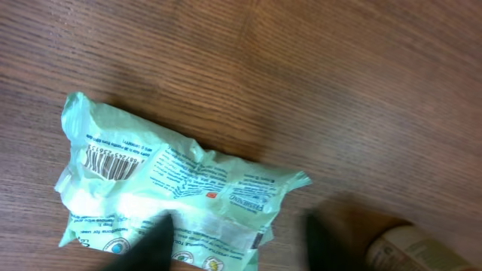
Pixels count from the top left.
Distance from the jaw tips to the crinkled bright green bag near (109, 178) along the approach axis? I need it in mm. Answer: about 10 mm
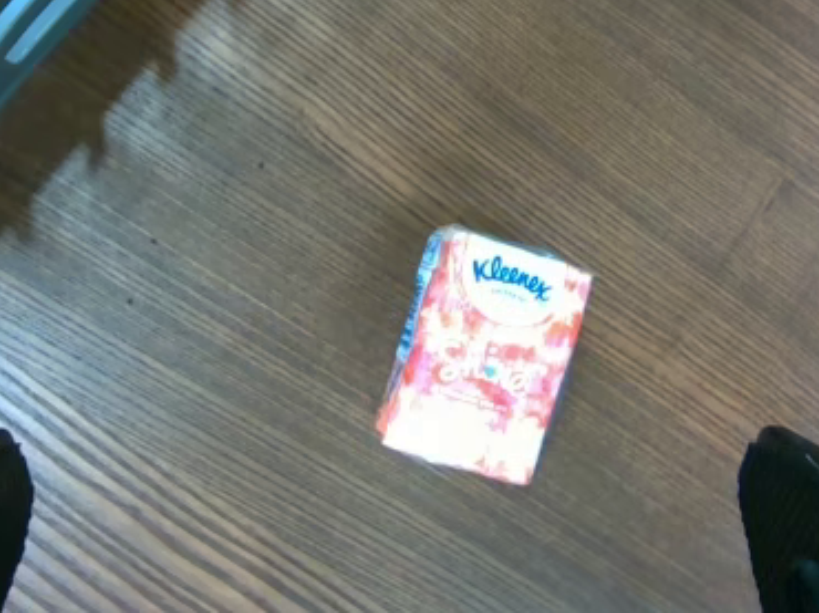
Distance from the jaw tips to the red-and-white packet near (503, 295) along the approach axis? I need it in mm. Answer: about 130 mm
